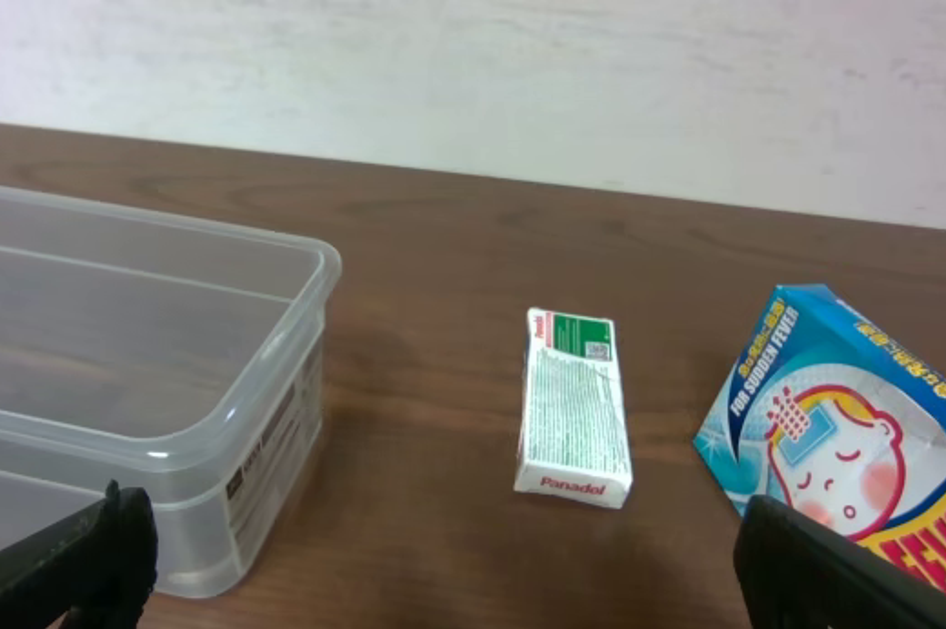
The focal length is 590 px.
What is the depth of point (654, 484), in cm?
29.0
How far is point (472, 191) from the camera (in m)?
0.549
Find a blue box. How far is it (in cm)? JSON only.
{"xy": [877, 446], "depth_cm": 21.0}
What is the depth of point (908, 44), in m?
0.480
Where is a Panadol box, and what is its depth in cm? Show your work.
Location: (575, 404)
Opposite edges: (524, 404), (622, 412)
Size in the image = √((622 - 524)² + (412 - 404)²) = 98 px
Real size ≈ 5.0 cm
Depth = focal length × real size / size in the image = 590 × 5.0 / 98 = 30.1 cm
